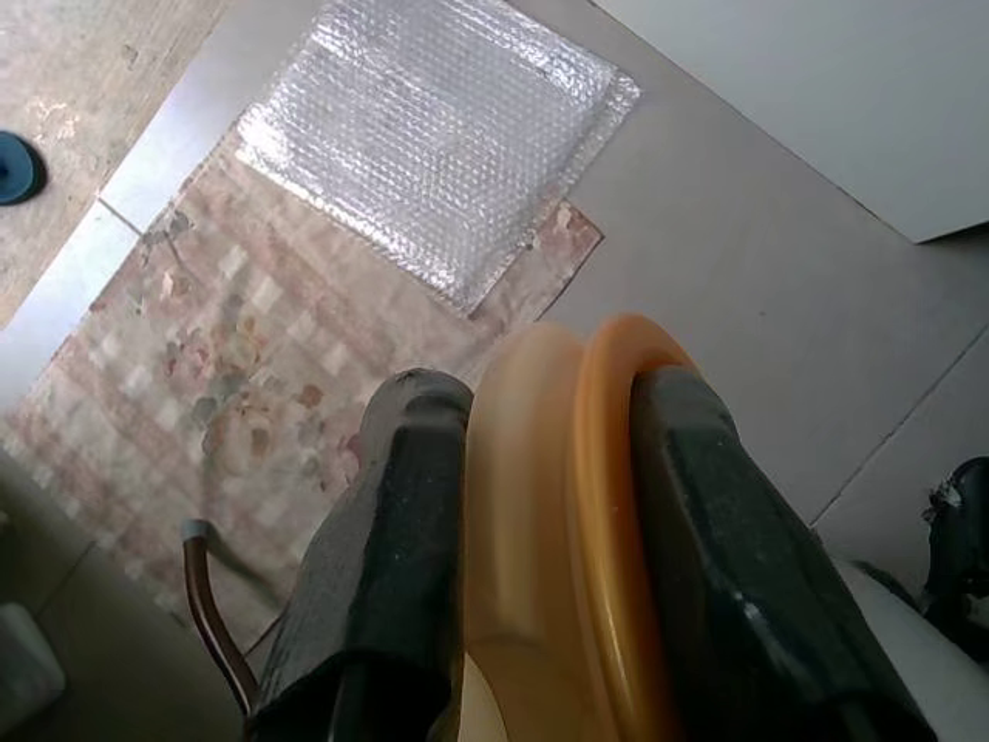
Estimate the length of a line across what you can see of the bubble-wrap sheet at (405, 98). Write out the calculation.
True size: about 31.8 cm
Opposite edges: (309, 32), (550, 199)
Size in pixels = sqrt((550 - 309)^2 + (199 - 32)^2) = 293 px
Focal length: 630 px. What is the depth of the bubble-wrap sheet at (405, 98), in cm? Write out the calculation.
Depth = focal length * true size / size in pixels = 630 * 31.8 / 293 = 68.4 cm
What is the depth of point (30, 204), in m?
0.78
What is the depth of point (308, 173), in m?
0.67
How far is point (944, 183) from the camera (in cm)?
50.3
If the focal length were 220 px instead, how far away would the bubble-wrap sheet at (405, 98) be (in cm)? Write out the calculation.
Depth = focal length * true size / size in pixels = 220 * 31.8 / 293 = 23.9 cm
